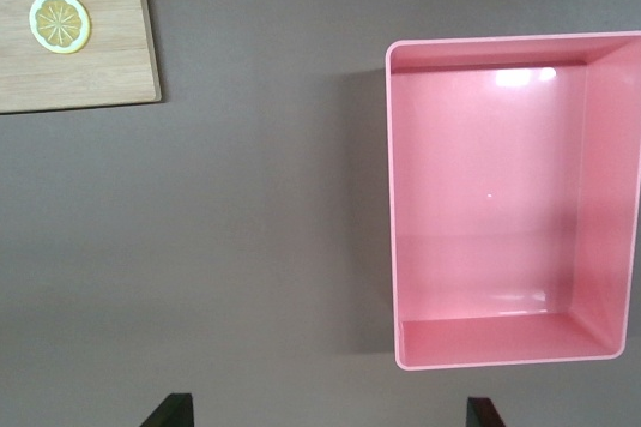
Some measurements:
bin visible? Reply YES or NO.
YES.

